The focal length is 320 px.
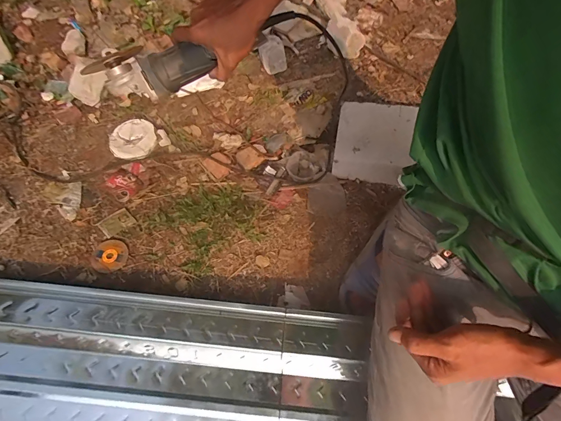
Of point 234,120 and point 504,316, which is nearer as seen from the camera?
point 504,316

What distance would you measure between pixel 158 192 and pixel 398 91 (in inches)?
31.53

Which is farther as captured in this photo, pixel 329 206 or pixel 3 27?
pixel 3 27

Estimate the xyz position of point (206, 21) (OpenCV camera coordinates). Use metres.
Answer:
(-0.104, -0.264, 0.445)

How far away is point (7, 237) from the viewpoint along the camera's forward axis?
73.3 cm

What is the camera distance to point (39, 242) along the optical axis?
2.383 feet

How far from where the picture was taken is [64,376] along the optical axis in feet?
1.970

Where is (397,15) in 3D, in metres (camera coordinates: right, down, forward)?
(0.445, -0.742, 1.214)

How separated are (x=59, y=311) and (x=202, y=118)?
620mm

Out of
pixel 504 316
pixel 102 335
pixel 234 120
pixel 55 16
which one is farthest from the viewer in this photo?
pixel 55 16

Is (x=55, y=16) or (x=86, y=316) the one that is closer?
(x=86, y=316)

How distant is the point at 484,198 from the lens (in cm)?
32.7

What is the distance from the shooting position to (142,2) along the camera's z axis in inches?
45.38

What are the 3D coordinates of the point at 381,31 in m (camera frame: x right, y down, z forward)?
(0.367, -0.647, 1.155)

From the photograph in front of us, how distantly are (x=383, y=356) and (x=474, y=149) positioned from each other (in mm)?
315

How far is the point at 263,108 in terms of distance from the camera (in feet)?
3.222

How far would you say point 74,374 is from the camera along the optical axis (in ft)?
1.984

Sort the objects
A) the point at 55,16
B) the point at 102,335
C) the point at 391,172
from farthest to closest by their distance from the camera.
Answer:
the point at 55,16 → the point at 391,172 → the point at 102,335

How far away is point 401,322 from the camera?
399mm

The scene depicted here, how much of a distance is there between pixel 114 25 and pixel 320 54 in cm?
72.0

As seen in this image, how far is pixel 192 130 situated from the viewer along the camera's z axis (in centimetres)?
94.9

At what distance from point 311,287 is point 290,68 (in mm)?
730

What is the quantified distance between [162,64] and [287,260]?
0.476m
